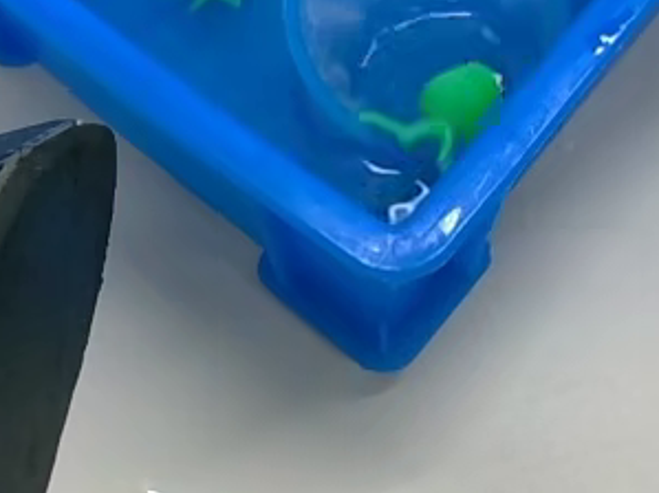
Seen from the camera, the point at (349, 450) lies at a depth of 0.219 m.
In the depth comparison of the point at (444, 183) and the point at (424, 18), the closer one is the point at (444, 183).
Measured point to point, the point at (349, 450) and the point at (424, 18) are 0.116 m apart.
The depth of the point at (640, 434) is 0.217 m.
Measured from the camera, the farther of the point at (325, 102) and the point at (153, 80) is the point at (325, 102).
